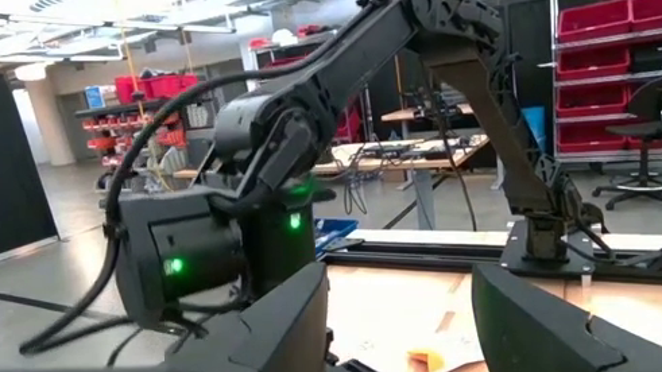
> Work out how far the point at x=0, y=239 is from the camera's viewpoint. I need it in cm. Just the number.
411.3
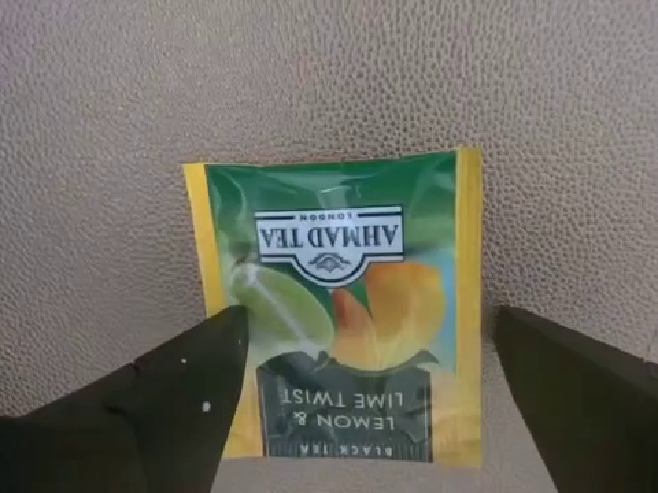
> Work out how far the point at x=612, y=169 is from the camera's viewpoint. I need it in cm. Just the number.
9.5
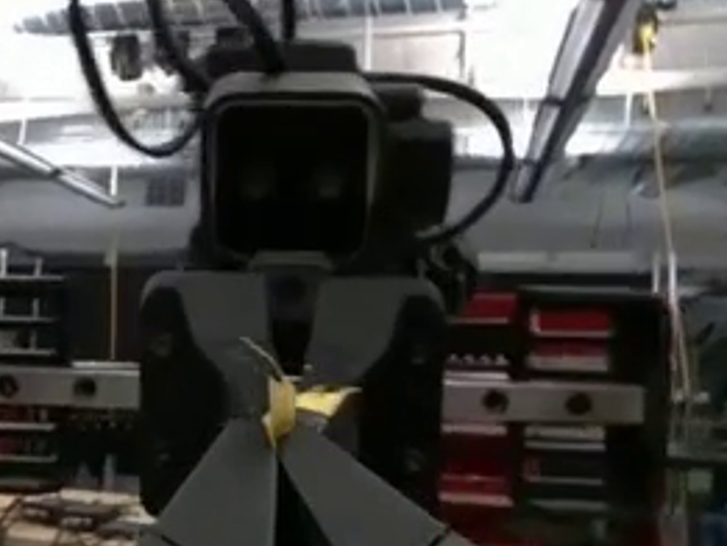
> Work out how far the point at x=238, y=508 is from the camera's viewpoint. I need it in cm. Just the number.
7.8
